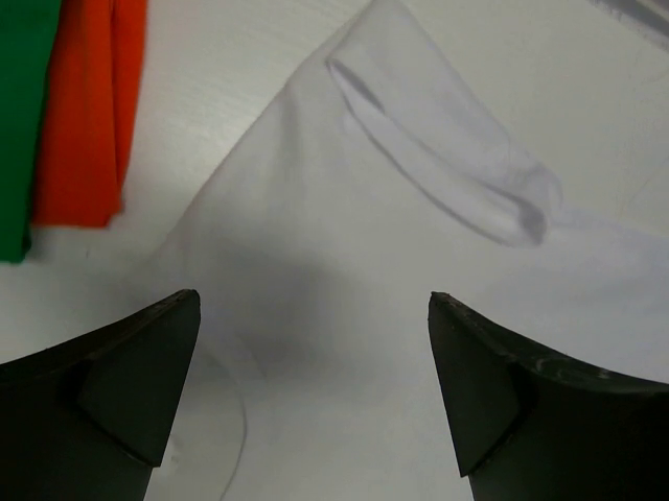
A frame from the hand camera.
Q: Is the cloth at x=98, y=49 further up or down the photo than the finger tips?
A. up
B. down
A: A
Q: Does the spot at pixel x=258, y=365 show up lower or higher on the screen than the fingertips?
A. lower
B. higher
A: A
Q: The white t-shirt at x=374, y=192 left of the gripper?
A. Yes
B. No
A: B
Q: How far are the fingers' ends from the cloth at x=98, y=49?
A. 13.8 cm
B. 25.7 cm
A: A
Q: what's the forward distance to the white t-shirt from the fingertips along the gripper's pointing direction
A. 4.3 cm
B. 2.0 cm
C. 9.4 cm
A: C
